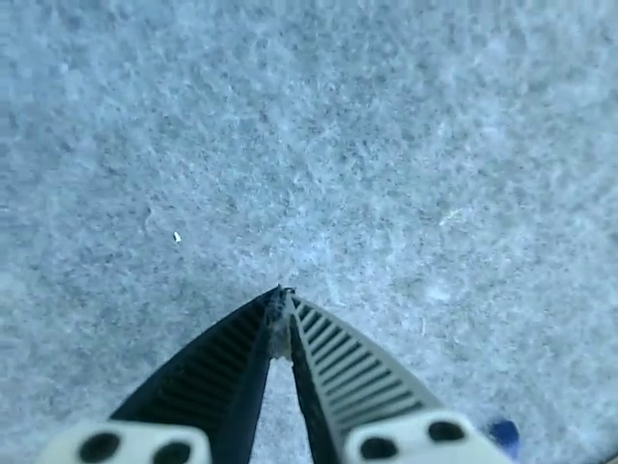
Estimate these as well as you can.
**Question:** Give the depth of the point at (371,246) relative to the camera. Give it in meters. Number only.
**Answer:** 0.129

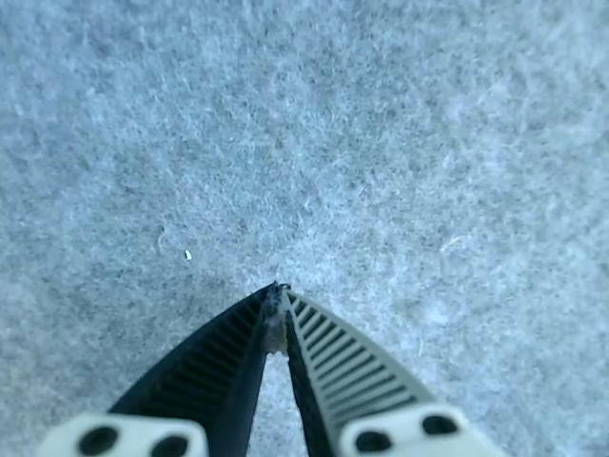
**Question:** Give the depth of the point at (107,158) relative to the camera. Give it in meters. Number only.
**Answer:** 0.120

